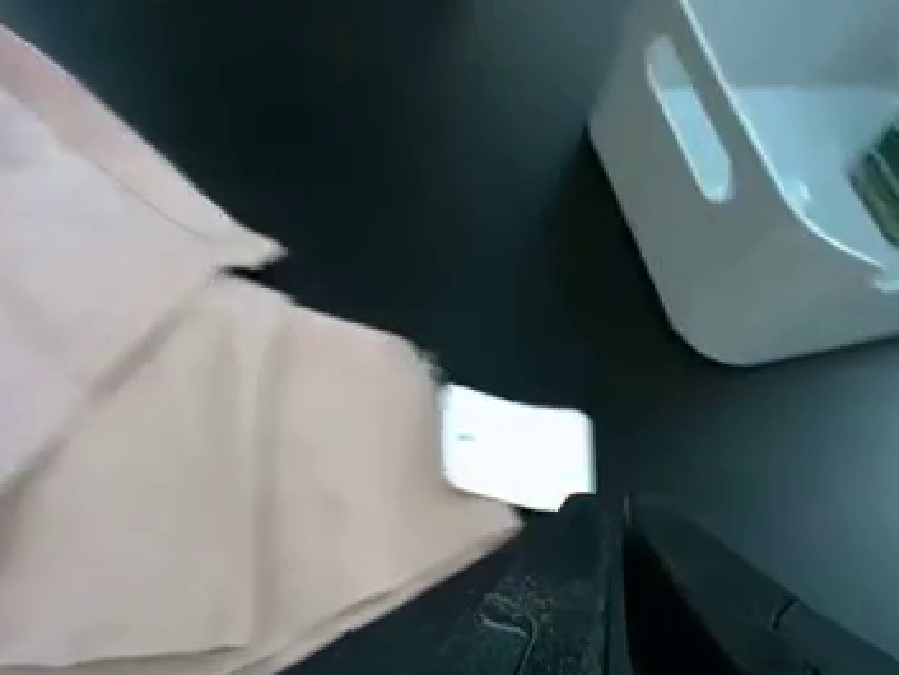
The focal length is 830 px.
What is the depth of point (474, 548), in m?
0.235
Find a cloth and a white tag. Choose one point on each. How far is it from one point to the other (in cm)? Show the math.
Cloth: at (92, 490), depth: about 20.2 cm
White tag: at (518, 449), depth: about 25.3 cm
Difference across the image: about 10.2 cm
Depth difference = 25.3 - 20.2 = 5.1 cm
Straight-line distance = sqrt(difference across the image^2 + depth difference^2) = sqrt(10.2^2 + 5.1^2) = 11.4 cm
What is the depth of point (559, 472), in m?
0.255
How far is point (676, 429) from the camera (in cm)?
27.9
